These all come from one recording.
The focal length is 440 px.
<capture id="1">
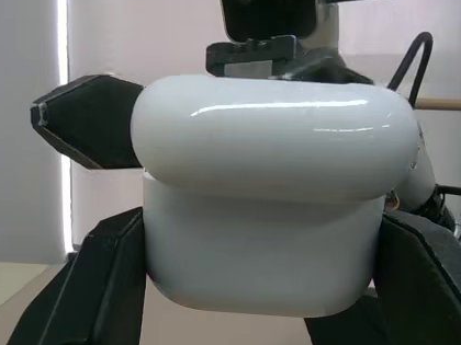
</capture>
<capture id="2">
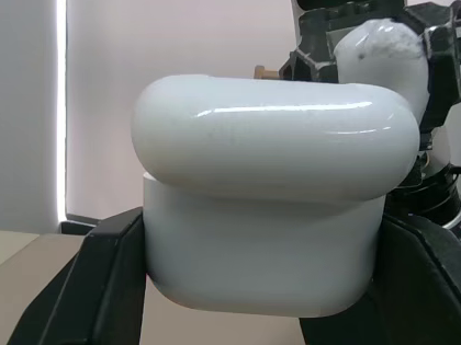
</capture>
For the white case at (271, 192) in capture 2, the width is 4.8 cm.
